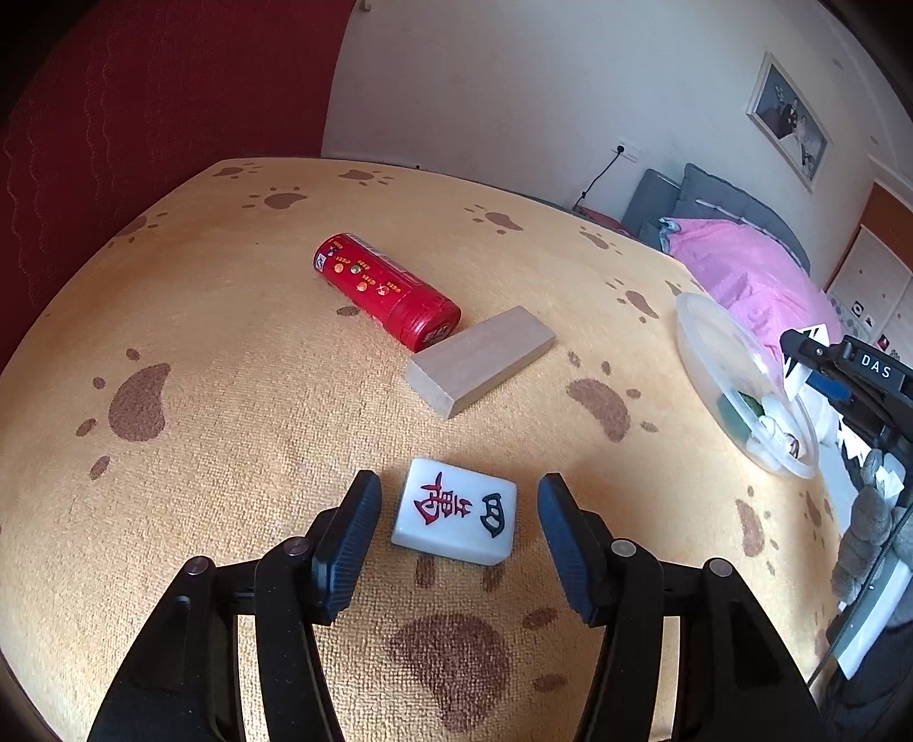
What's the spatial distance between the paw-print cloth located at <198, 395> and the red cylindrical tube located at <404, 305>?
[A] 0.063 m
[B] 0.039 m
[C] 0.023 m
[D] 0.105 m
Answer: D
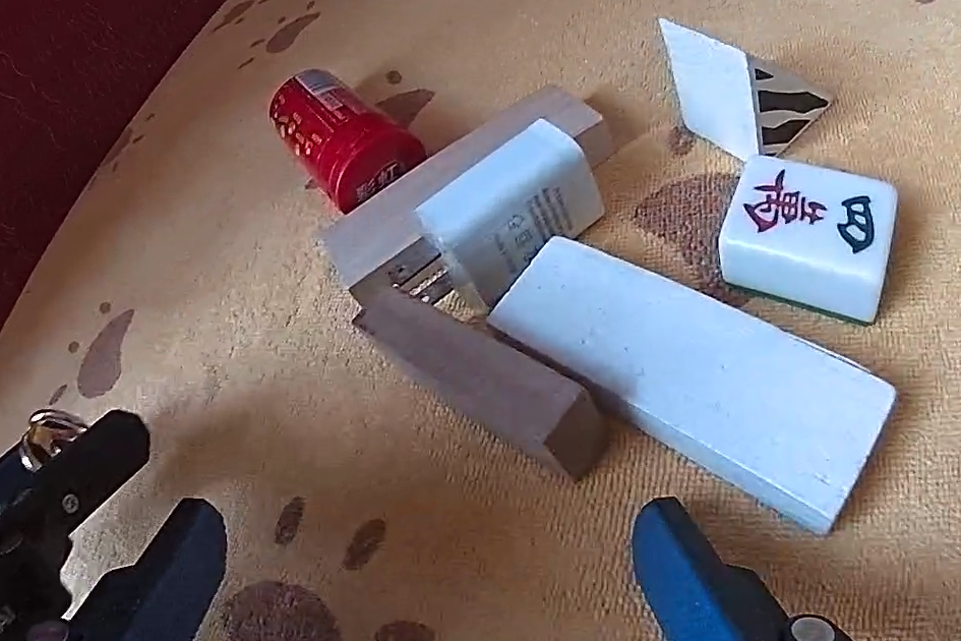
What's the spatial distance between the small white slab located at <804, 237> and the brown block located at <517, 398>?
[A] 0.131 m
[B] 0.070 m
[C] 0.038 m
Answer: B
